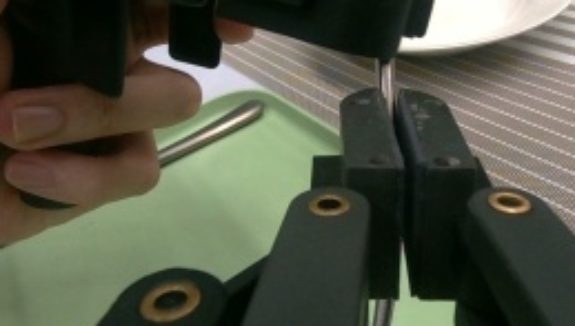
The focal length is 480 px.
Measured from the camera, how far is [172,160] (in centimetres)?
31.8

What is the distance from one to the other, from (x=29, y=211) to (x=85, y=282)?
100mm

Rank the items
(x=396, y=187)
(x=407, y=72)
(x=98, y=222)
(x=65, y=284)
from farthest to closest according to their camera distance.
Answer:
(x=407, y=72) > (x=98, y=222) > (x=65, y=284) > (x=396, y=187)

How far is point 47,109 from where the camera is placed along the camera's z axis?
0.134 m

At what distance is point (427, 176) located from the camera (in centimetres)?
6.1

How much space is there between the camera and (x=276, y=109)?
33.5 cm

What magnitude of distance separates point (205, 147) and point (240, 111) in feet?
0.112

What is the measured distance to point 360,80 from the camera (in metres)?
0.351

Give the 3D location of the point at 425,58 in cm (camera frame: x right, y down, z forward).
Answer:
(10.5, -7.9, 35.3)

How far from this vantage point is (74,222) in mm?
295

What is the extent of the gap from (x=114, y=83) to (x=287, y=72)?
0.265m

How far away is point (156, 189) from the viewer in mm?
302

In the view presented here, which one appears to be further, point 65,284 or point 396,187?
point 65,284

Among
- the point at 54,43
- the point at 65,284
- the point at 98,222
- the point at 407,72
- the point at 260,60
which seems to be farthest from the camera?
the point at 260,60

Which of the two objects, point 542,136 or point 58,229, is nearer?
point 542,136

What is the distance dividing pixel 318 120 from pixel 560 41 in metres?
0.196

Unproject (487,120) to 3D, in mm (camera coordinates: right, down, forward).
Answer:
(122, -26, 282)

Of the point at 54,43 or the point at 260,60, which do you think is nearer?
the point at 54,43

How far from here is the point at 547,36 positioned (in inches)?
13.39

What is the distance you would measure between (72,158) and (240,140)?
175 mm

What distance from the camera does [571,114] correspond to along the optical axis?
0.878 feet

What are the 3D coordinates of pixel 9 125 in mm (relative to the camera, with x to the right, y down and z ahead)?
(-70, -10, 134)

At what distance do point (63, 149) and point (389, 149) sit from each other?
0.119 meters
